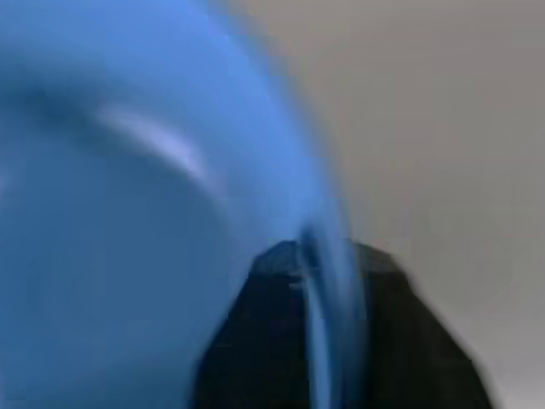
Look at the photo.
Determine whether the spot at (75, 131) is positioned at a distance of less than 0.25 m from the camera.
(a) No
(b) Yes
(b) Yes
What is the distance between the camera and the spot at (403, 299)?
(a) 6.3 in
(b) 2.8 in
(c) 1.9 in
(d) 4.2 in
(b) 2.8 in
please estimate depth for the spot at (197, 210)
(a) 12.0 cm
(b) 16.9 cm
(a) 12.0 cm
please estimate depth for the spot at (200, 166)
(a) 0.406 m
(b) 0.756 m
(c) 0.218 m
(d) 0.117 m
(d) 0.117 m
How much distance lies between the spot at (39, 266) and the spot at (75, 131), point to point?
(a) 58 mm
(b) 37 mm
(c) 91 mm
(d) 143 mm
(b) 37 mm
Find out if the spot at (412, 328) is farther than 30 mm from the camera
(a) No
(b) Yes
(b) Yes
